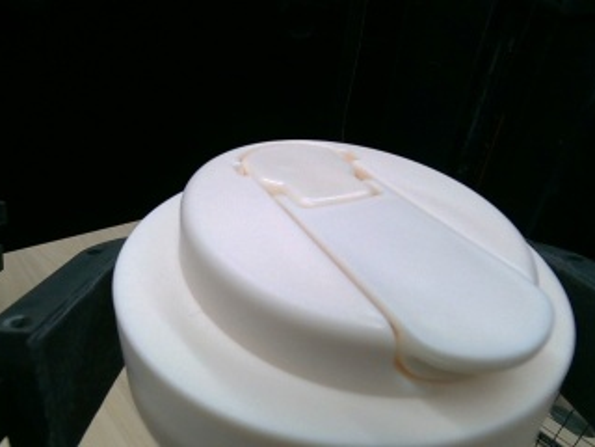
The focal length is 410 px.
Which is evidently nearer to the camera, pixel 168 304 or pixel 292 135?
pixel 168 304

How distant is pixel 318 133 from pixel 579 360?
1556mm

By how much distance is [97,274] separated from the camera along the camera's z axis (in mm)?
73

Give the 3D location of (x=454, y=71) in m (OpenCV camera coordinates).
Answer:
(0.562, -0.544, 1.461)

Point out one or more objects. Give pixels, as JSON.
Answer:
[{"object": "lid", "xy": [337, 270]}]

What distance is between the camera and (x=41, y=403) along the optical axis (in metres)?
0.06

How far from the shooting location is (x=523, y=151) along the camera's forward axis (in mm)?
1580

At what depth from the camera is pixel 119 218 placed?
1.18 metres

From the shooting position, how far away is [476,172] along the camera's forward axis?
196.0 cm

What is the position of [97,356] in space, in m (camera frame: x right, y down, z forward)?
(-0.037, 0.024, 0.073)

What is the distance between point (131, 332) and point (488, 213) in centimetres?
7.1

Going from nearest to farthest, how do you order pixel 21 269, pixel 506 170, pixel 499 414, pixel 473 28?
pixel 499 414
pixel 21 269
pixel 473 28
pixel 506 170

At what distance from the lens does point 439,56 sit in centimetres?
146.7

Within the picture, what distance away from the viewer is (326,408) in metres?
0.05

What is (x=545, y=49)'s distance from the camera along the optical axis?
57.49 inches

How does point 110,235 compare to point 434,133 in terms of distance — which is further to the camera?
point 434,133

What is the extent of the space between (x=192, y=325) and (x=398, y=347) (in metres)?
0.03

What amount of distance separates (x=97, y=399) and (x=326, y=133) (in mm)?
1593
